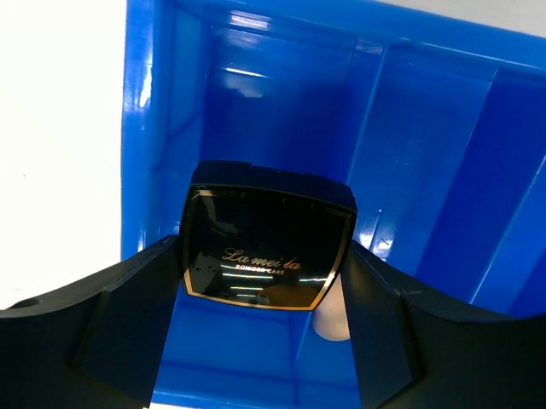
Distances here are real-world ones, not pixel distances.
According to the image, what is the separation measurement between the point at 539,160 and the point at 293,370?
6.44 inches

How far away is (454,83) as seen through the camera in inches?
7.31

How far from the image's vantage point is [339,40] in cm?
17.6

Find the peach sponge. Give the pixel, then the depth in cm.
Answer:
[333,320], 21.0 cm

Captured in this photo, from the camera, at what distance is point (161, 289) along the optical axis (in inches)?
4.72

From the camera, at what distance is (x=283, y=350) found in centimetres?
20.0

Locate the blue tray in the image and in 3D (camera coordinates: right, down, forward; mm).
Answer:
(145, 127), at (-47, -29, 122)

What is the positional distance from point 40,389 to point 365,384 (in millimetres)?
86

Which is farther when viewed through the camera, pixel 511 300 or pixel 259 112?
pixel 511 300

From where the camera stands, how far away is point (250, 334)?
204 mm

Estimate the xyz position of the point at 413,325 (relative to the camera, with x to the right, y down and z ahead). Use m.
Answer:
(0.029, 0.024, 0.068)

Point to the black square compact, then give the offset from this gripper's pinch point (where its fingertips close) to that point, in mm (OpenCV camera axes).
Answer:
(267, 247), offset (4, -2, -23)

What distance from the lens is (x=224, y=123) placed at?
0.646 feet

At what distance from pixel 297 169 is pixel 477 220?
105 mm

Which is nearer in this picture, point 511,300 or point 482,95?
point 482,95

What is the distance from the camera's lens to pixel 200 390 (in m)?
0.17

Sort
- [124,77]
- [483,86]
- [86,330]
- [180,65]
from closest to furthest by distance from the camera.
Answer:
[86,330] < [124,77] < [180,65] < [483,86]

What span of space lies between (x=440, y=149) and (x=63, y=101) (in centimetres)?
22.7

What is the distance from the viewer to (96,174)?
21.5 cm

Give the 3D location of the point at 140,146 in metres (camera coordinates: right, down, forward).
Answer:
(-0.050, -0.023, 0.125)
